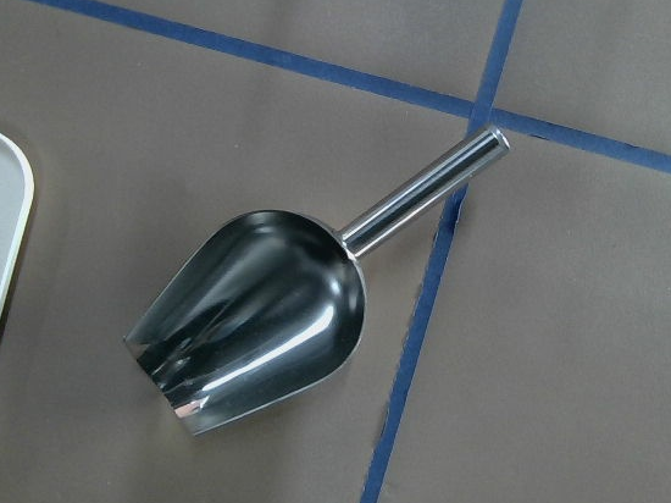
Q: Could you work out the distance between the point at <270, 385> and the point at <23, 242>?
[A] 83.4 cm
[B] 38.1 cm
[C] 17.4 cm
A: [C] 17.4 cm
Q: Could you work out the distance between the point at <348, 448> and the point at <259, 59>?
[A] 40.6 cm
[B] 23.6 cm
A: [B] 23.6 cm
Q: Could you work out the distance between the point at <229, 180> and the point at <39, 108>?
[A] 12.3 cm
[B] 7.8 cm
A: [A] 12.3 cm
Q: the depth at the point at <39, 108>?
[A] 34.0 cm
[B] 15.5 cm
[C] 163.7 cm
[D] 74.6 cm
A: [A] 34.0 cm
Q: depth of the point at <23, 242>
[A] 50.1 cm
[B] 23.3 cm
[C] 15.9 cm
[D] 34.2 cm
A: [D] 34.2 cm
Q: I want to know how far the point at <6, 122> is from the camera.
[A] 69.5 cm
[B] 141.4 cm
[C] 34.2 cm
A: [C] 34.2 cm
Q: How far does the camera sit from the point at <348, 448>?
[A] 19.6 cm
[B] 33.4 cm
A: [B] 33.4 cm
